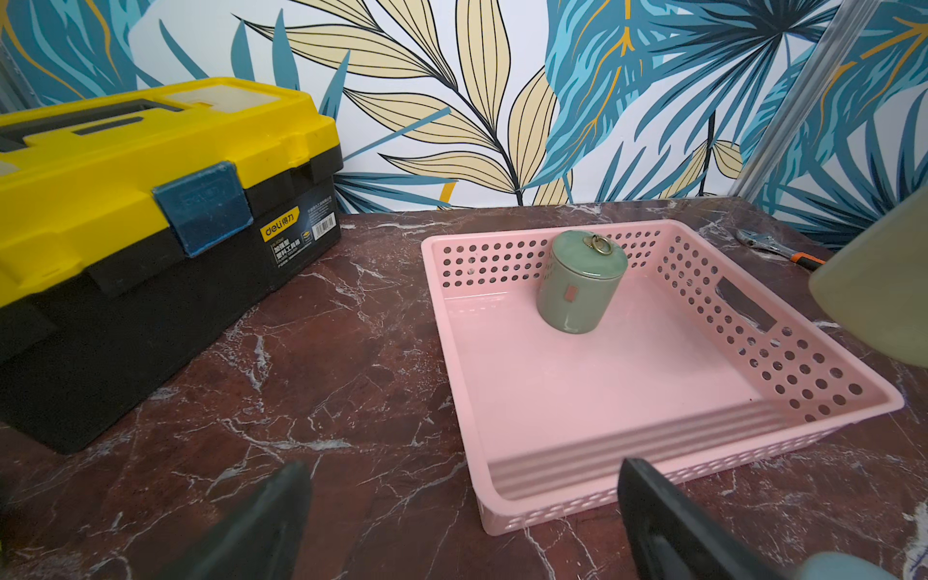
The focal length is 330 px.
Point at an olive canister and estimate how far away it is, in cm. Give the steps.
Position in the image: (587, 264)
Edges: (553, 327), (599, 235)
Apparent size = √((599 − 553)² + (327 − 235)²) = 103 px
True size ≈ 10.8 cm
Distance from the camera = focal length × true size ÷ apparent size = 330 × 10.8 ÷ 103 = 34.6 cm
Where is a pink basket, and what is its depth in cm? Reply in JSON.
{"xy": [703, 383], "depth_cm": 34.3}
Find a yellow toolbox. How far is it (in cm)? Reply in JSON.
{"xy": [169, 192], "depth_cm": 24.6}
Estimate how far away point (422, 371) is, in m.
0.33
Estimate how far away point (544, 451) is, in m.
0.28
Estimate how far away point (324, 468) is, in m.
0.26
